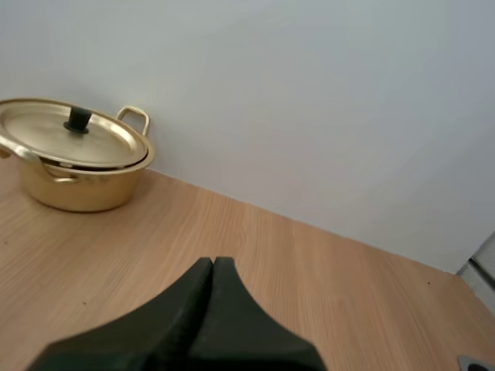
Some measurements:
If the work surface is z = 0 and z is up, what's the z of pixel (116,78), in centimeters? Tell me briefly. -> Relative to the work surface, the height of pixel (116,78) is 12.5 centimetres.
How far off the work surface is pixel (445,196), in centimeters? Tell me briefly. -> Pixel (445,196) is 13.2 centimetres above the work surface.
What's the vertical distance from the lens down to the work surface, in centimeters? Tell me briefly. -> The camera is 24.5 centimetres above the work surface.
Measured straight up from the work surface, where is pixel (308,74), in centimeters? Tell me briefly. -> Measured up from the work surface, pixel (308,74) is at 22.4 centimetres.
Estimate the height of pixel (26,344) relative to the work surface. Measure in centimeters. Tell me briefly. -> Relative to the work surface, the height of pixel (26,344) is 0.0 centimetres.
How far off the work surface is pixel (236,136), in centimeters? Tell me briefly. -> Pixel (236,136) is 10.5 centimetres above the work surface.
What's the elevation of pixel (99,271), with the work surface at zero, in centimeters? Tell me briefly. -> Measured up from the work surface, pixel (99,271) is at 0.0 centimetres.
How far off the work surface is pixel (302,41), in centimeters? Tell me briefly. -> Relative to the work surface, the height of pixel (302,41) is 25.9 centimetres.
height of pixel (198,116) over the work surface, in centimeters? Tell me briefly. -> Measured up from the work surface, pixel (198,116) is at 11.2 centimetres.
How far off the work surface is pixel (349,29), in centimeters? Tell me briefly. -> Pixel (349,29) is 29.1 centimetres above the work surface.
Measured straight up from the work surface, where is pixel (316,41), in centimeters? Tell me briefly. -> Pixel (316,41) is 26.4 centimetres above the work surface.
